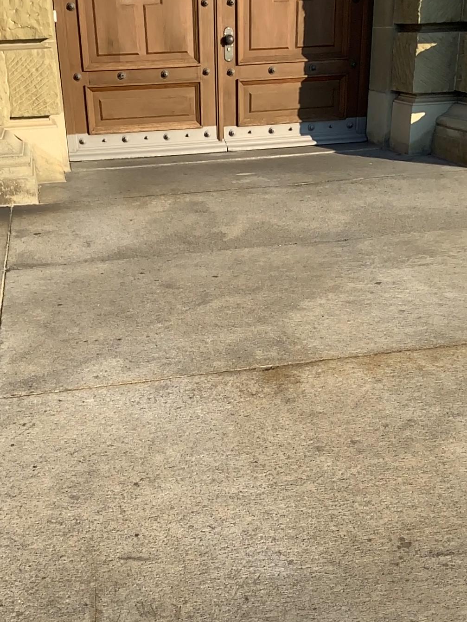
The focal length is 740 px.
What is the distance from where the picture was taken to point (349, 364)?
2620 mm

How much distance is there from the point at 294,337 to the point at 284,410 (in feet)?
1.83

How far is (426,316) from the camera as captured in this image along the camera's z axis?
3002 millimetres

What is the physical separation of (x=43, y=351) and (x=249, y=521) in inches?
49.4

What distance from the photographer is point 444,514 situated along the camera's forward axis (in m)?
1.82

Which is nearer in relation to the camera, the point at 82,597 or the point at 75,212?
the point at 82,597

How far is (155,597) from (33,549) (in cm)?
34

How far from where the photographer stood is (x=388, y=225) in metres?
4.17

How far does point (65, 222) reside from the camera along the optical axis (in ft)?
14.3

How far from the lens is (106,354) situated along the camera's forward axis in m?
2.71

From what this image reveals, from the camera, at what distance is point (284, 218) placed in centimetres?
433

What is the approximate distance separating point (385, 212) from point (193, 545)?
122 inches

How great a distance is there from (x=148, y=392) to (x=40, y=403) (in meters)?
0.35

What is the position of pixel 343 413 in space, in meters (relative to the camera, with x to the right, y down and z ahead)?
(0.34, 0.32, 2.30)

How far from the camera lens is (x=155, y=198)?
15.8 feet

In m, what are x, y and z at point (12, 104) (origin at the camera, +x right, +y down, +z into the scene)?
(-1.46, -1.37, 4.88)

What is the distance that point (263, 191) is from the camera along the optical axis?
4.93 m

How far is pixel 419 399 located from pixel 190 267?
5.05 ft

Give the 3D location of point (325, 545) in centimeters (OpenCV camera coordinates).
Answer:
(22, 55, 172)
